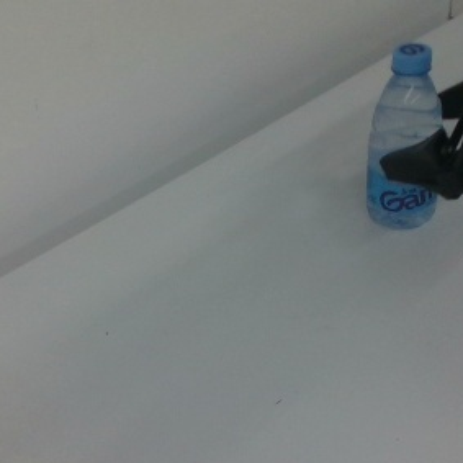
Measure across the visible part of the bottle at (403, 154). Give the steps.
Real size: about 15.7 cm
Edge pixels: (399, 228), (411, 43)
Size in the image = sqrt((411 - 399)^2 + (228 - 43)^2) = 185 px
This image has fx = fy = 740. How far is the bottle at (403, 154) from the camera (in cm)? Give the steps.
Depth = focal length * real size / size in the image = 740 * 15.7 / 185 = 62.8 cm
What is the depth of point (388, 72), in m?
0.861
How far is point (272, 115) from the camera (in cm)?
88.1
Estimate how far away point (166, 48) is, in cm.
73.7
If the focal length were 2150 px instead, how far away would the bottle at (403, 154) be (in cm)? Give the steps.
Depth = focal length * real size / size in the image = 2150 * 15.7 / 185 = 182.5 cm
